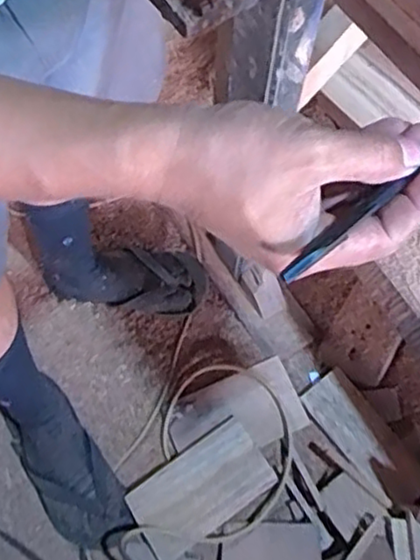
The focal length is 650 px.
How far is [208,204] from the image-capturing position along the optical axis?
1.003 feet

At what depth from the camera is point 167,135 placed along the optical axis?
29.8 cm

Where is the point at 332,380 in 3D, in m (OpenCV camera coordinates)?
(0.185, 0.146, 1.063)

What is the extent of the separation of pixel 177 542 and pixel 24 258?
507mm

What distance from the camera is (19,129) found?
29.7 centimetres

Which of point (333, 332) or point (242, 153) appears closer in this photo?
point (242, 153)

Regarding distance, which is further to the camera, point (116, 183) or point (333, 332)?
point (333, 332)

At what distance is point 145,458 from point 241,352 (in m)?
0.218

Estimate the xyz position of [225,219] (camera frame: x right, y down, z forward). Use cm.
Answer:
(0.7, -2.9, 30.6)

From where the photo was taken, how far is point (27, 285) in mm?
1132

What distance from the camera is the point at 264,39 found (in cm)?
56.0

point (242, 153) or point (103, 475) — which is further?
point (103, 475)

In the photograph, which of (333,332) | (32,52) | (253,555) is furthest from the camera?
(333,332)

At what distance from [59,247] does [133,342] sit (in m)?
0.211

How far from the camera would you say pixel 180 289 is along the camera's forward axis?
106.9cm

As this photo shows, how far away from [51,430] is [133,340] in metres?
0.198

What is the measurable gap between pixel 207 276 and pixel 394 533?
437 mm

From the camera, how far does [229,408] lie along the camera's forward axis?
1056 mm

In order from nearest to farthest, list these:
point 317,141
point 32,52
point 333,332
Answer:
point 317,141
point 32,52
point 333,332

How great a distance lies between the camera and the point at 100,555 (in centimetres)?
100.4

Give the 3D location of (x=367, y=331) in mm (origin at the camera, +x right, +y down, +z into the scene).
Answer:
(244, 74, 1080)

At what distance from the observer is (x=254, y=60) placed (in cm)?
59.7

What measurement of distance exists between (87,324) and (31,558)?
347mm
